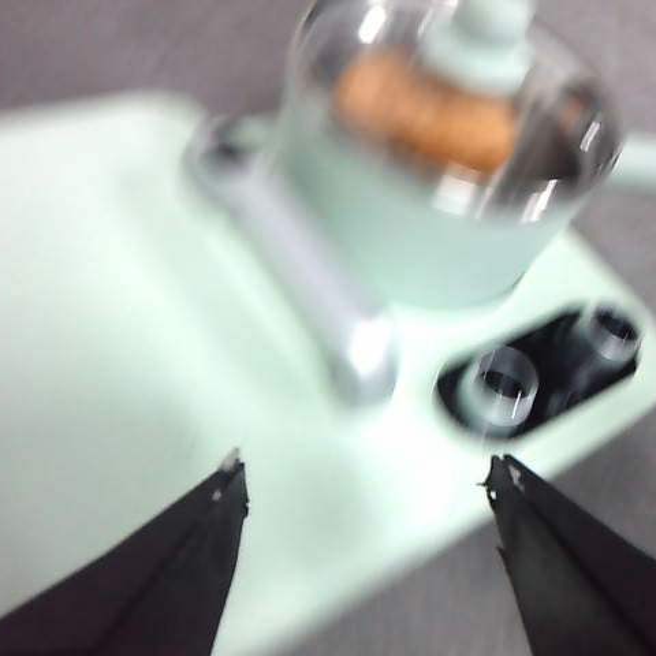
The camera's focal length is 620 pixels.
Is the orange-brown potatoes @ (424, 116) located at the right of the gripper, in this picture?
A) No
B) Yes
B
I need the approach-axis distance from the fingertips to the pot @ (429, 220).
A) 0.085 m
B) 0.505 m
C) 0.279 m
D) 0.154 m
D
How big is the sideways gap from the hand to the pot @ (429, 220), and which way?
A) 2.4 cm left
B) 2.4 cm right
B
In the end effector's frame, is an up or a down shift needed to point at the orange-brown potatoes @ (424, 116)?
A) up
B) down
A
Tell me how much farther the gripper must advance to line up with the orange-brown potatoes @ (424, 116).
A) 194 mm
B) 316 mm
A
